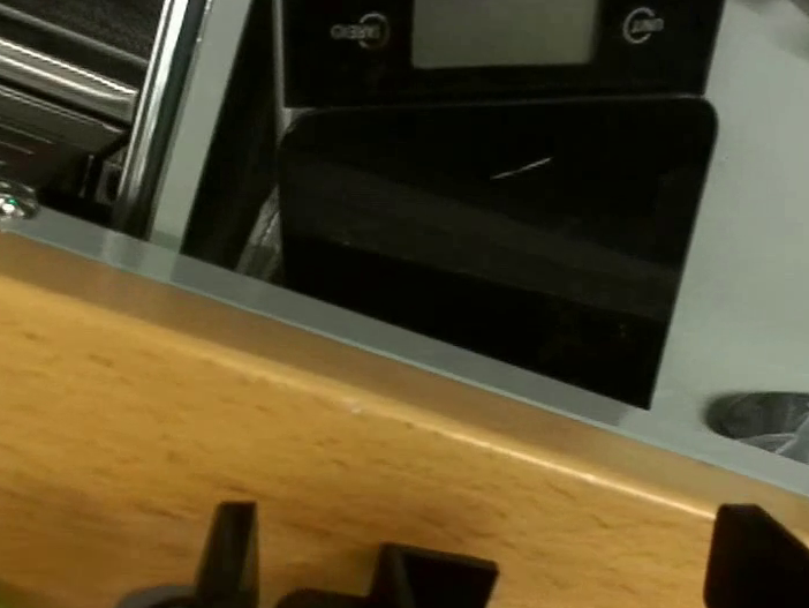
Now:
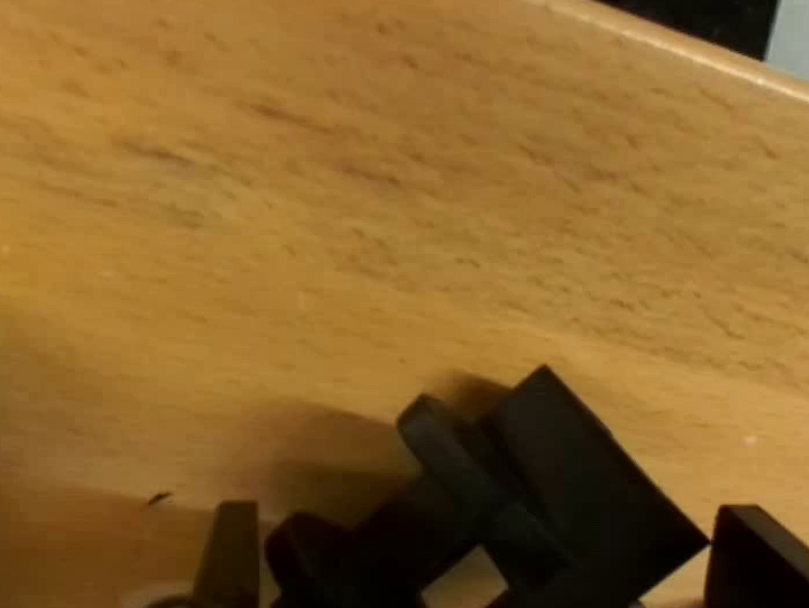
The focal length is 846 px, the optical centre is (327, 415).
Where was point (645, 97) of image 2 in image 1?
[512, 488]
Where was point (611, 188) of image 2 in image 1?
[488, 542]
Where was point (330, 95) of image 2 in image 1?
[284, 481]
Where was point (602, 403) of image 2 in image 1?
out of view
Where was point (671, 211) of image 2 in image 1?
[533, 558]
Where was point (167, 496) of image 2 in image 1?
out of view
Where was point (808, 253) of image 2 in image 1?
[637, 587]
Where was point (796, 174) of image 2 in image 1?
[626, 538]
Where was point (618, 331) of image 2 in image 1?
out of view
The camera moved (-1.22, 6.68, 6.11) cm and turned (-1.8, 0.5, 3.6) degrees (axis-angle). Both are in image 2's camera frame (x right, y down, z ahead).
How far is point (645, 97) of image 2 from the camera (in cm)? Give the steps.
In image 1: (512, 488)
Lens distortion: small
Without the rotation = (512, 488) rotated by (1.8, -0.5, -3.6) degrees = (507, 450)
Shift in y = 450 − 97 = 353 px
Pixels from centre = 450 − 415 = 35 px
Depth = (focal length × move down − pixels from centre × move ahead) / shift = (846 × 6.68 − 35 × 6.11) / 353 = (5651.28 − 213.85) / 353 = 5437.43 / 353 = 15.4 cm
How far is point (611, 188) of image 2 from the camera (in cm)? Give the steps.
In image 1: (488, 542)
Lens distortion: small
Without the rotation = (488, 542) rotated by (1.8, -0.5, -3.6) degrees = (487, 505)
Shift in y = 505 − 188 = 317 px
Pixels from centre = 505 − 415 = 90 px
Depth = (focal length × move down − pixels from centre × move ahead) / shift = (846 × 6.68 − 90 × 6.11) / 317 = (5651.28 − 549.9) / 317 = 5101.38 / 317 = 16.1 cm
